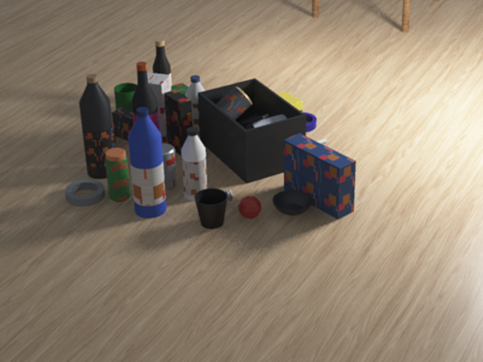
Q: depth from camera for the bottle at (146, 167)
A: Maybe 2.61 m.
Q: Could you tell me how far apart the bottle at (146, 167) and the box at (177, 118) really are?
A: Around 0.36 m.
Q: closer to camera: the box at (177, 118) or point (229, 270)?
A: point (229, 270)
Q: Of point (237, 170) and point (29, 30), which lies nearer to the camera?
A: It looks like point (237, 170) is nearer.
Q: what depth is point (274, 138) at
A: Depth: 2.82 m.
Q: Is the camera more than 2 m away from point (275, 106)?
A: yes
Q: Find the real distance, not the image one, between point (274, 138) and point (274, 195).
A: ~0.19 m
